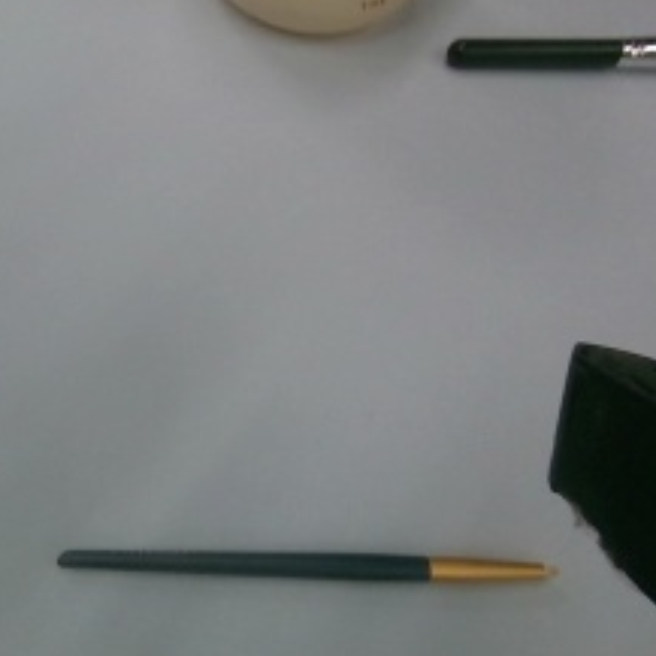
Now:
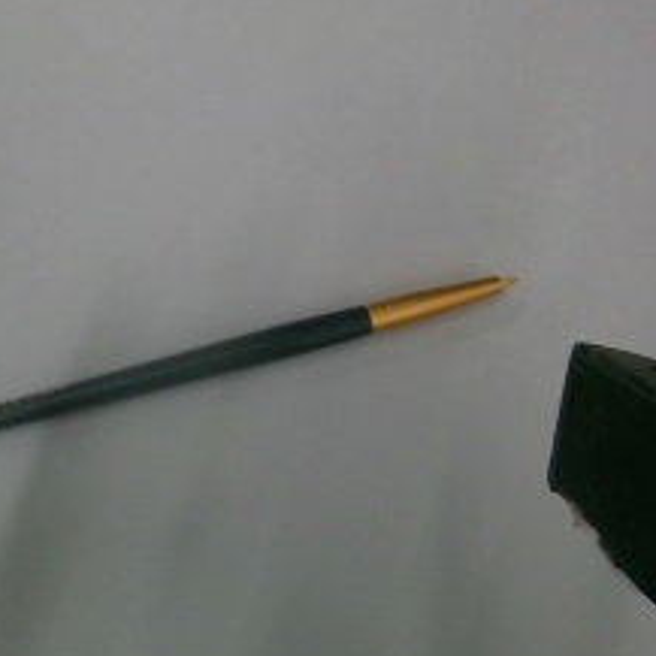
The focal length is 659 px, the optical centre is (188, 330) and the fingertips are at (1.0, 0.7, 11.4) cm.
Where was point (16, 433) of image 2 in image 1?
[100, 575]
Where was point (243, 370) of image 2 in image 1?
[314, 579]
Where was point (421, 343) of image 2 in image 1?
[471, 601]
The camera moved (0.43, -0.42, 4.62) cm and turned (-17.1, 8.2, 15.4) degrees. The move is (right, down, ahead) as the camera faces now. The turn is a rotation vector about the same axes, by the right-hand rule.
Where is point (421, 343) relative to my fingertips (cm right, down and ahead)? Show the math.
In image 1: (471, 601)
Lens distortion: small
With the camera's turn undone = (471, 601) rotated by (17.1, -8.2, -15.4) degrees = (383, 322)
Shift in x = 383 - 421 = -38 px
Pixels from centre = 383 - 188 = 195 px
Depth = (focal length * move right - pixels from centre * move ahead) / shift = (659 * 0.43 - 195 * 4.62) / (-38) = (283.37 - 900.9) / (-38) = -617.53 / (-38) = 16.3 cm
Right of the camera = (x - centre x) * depth / focal length = (421 - 188) * 16.3 / 659 = 5.8 cm
Down from the camera = (y - centre y) * depth / focal length = (343 - 330) * 16.3 / 659 = 0.3 cm
From the fingertips = (right, down, depth) - fingertips = (5.8, 0.3, 16.3) - (1.0, 0.7, 11.4) = (4.8, -0.4, 4.9) cm
Would the fingertips close on that exact spot? no
